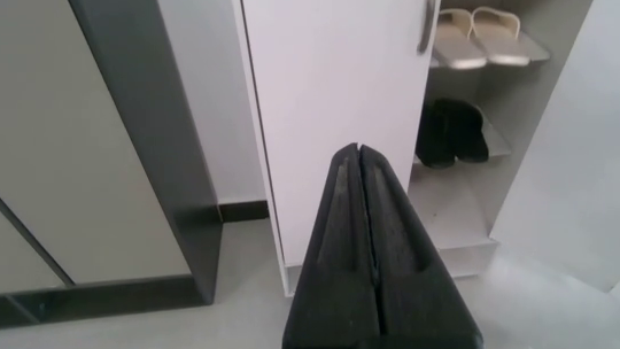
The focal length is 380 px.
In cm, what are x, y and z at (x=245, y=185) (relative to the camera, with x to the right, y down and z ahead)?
(-18.1, 3.0, 106.8)

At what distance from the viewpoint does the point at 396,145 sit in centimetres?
64.3

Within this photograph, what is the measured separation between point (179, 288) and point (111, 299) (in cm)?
16.3

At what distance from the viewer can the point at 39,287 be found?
817mm

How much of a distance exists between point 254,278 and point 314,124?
21.24 inches

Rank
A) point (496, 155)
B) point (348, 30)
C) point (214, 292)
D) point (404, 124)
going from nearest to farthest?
point (348, 30)
point (404, 124)
point (496, 155)
point (214, 292)

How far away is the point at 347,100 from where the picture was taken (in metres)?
0.577

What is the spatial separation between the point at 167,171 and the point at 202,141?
0.840 ft

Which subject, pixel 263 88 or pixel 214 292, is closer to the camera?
pixel 263 88

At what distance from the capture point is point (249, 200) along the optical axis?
1.104 meters

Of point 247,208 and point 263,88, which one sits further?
point 247,208

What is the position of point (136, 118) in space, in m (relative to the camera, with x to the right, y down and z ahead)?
(-0.270, -0.087, 0.600)

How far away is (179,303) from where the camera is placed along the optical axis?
0.925 metres

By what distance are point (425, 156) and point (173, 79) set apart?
0.541 meters

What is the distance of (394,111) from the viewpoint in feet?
1.964

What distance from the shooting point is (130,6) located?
1.989 ft

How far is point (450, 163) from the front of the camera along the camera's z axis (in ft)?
2.413

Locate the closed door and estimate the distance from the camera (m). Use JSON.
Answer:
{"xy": [330, 88], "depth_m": 0.561}
